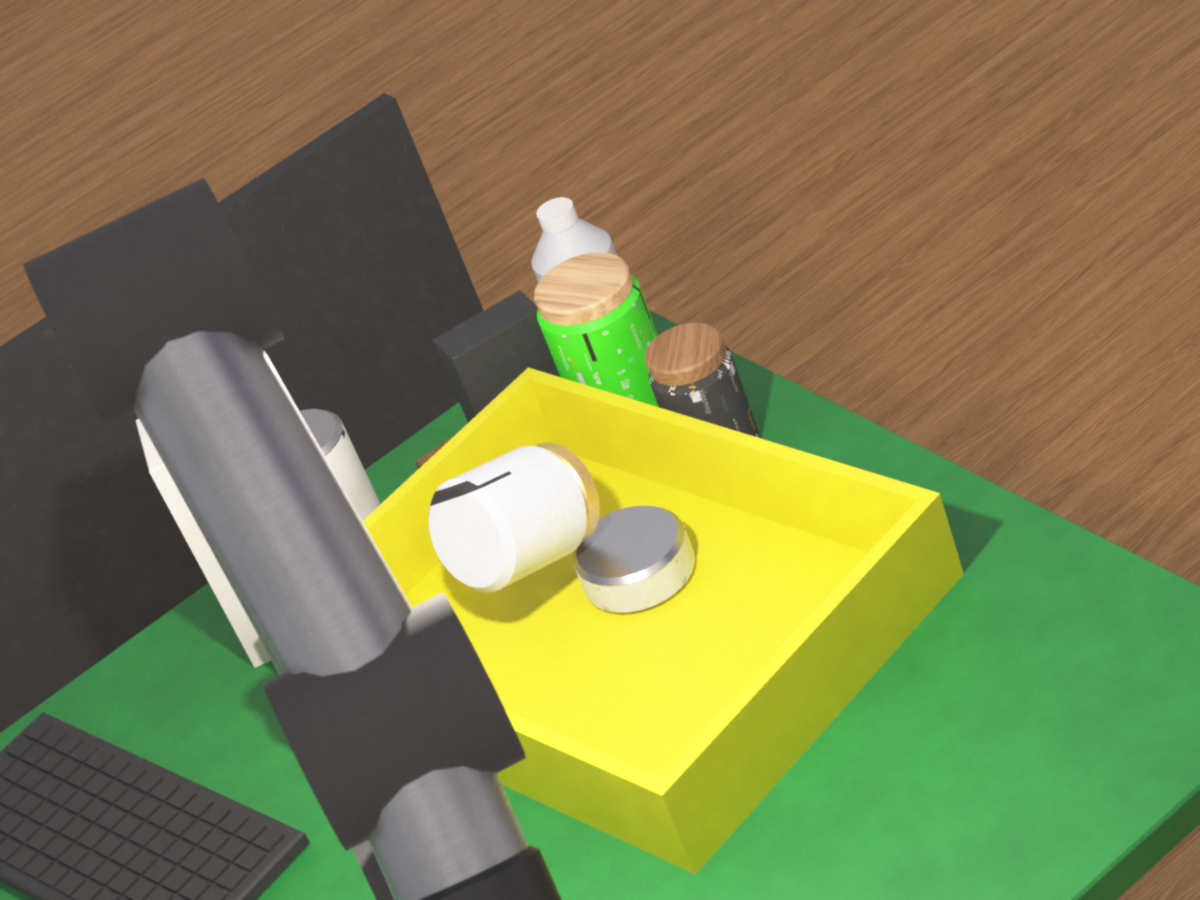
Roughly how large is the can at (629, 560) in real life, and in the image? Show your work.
Physical size ≈ 8.3 cm
Opposite edges: (580, 581), (687, 537)
Apparent size = √((687 - 580)² + (581 - 537)²) = 116 px
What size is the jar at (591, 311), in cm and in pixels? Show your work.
Physical size ≈ 11.5 cm
Opposite edges: (572, 257), (623, 396)
Apparent size = √((623 - 572)² + (396 - 257)²) = 148 px
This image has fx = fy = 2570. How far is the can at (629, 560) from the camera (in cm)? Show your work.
Depth = focal length · physical size / apparent size = 2570 · 8.3 / 116 = 183.9 cm
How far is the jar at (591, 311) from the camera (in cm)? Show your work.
Depth = focal length · physical size / apparent size = 2570 · 11.5 / 148 = 199.7 cm
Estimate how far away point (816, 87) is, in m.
3.92
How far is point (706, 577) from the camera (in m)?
1.85
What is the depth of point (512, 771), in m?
1.73
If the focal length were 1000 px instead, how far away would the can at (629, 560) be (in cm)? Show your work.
Depth = focal length · physical size / apparent size = 1000 · 8.3 / 116 = 71.6 cm
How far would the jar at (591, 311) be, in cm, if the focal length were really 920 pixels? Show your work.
Depth = focal length · physical size / apparent size = 920 · 11.5 / 148 = 71.5 cm
